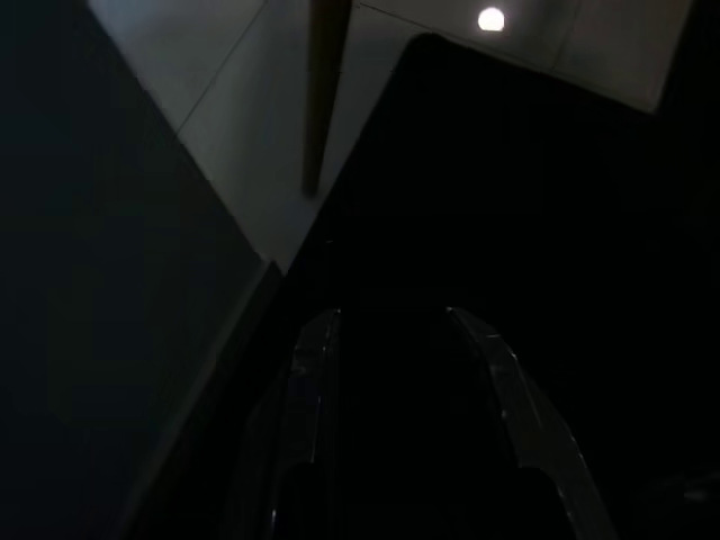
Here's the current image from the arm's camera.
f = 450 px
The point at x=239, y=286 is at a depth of 66.7 centimetres.
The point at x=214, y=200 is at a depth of 50.6 centimetres.
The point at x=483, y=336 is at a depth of 9.0 centimetres.
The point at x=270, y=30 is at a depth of 92.1 centimetres.
